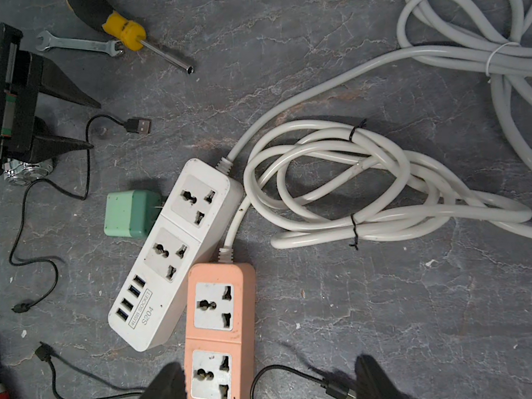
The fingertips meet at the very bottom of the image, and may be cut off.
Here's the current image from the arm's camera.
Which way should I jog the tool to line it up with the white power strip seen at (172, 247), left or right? left
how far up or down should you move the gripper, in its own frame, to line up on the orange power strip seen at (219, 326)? 10 cm down
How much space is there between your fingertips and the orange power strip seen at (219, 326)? approx 17 cm
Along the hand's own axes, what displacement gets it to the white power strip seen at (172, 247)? 8 cm left, 6 cm down, 17 cm forward
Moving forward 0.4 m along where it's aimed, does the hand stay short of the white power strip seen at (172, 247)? nope
